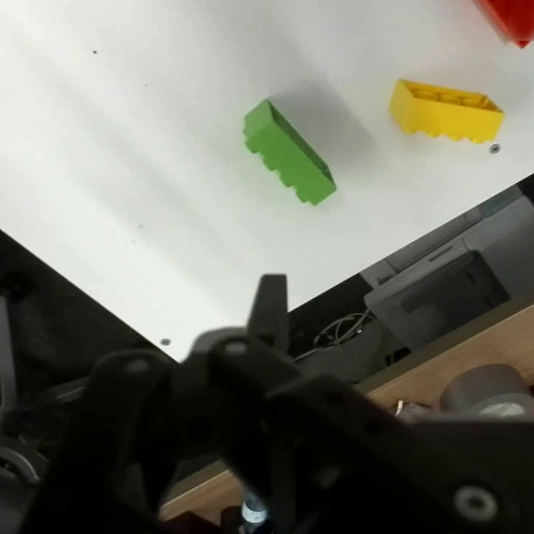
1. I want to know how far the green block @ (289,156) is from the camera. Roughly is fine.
Roughly 324 millimetres from the viewpoint.
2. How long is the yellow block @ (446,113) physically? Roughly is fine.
70 millimetres.
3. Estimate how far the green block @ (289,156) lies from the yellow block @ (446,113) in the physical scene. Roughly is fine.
It comes to 97 millimetres.
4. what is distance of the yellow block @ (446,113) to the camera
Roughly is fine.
About 327 millimetres.
